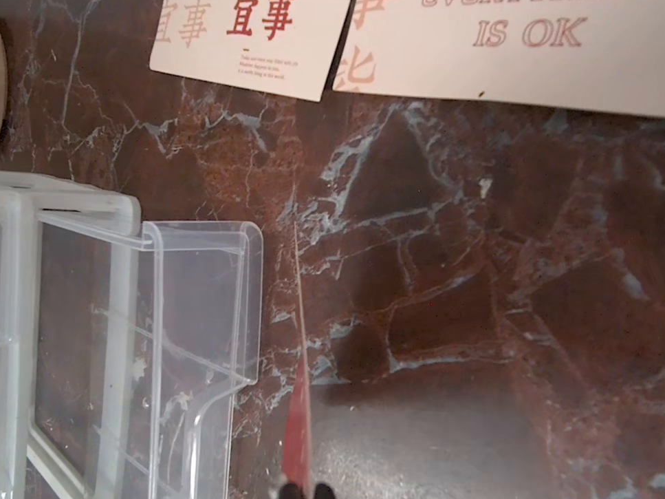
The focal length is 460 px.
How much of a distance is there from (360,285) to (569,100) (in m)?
0.100

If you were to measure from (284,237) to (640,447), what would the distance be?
15.3 centimetres

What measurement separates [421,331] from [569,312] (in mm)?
53

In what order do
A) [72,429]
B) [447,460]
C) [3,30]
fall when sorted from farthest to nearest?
1. [3,30]
2. [72,429]
3. [447,460]

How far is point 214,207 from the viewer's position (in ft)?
0.842

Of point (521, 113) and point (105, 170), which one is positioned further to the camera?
point (105, 170)

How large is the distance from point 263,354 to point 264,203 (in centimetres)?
7.2

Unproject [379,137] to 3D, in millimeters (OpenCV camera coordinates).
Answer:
(18, -44, 194)

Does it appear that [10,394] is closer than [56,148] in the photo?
Yes

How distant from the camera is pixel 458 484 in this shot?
18.0 centimetres

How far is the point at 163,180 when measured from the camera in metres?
0.286

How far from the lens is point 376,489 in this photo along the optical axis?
20.2 cm

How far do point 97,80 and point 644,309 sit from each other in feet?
1.154

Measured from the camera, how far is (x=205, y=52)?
0.252 m

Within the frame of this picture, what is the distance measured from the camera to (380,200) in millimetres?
195

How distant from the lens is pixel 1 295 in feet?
0.822

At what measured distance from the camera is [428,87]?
0.174 m

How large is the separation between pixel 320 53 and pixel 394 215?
0.076 meters

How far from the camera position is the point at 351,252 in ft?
0.668

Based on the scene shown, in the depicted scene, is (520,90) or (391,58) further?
(391,58)

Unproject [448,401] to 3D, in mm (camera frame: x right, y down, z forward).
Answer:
(43, 54, 181)

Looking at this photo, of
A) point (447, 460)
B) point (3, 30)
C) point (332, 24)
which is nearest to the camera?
point (447, 460)

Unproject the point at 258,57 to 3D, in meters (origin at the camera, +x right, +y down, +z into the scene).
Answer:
(-0.038, -0.089, 0.227)
